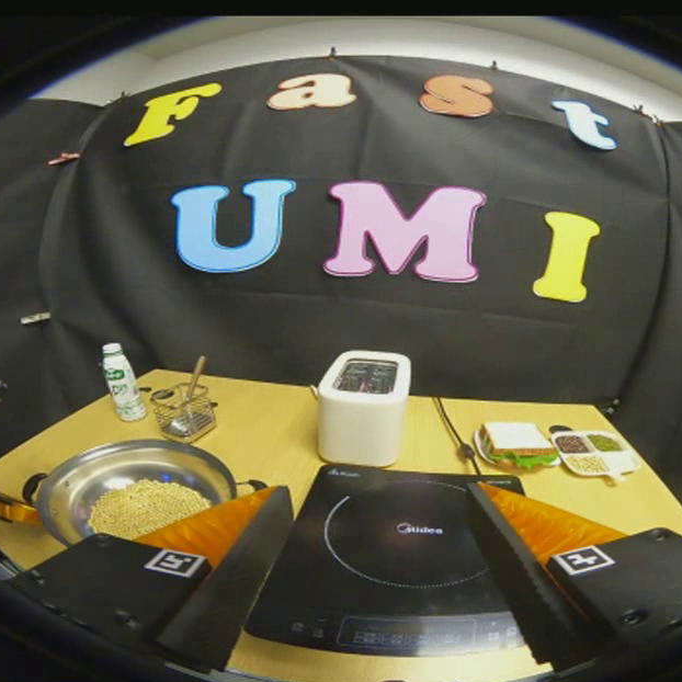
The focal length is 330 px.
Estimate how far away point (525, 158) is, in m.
0.54
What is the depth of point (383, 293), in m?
0.74
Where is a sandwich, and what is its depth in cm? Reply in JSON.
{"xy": [514, 443], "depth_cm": 46.2}
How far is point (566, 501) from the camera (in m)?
0.38
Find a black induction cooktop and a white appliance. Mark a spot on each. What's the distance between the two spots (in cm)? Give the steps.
Black induction cooktop: at (378, 589), depth ≈ 23.2 cm
White appliance: at (363, 388), depth ≈ 44.4 cm
Offset in the image plane ≈ 19.5 cm
Depth offset = 44.4 - 23.2 = 21.2 cm
Total distance = sqrt(offset in the image plane^2 + depth offset^2) = sqrt(19.5^2 + 21.2^2) = 28.8 cm
